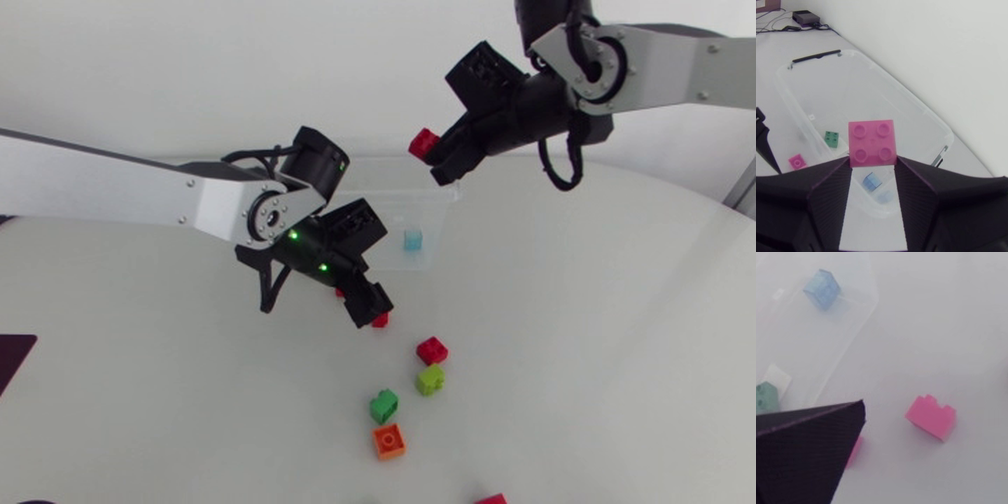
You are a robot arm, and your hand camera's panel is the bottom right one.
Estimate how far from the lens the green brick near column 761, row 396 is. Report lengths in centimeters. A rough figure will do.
The green brick near column 761, row 396 sits about 23 cm away.

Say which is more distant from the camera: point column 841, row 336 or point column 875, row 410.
Farther: point column 841, row 336

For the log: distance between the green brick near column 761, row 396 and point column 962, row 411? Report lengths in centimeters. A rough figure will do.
Estimated: 19 cm.

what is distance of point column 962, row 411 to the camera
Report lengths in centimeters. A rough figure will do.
Somewhere near 19 cm.

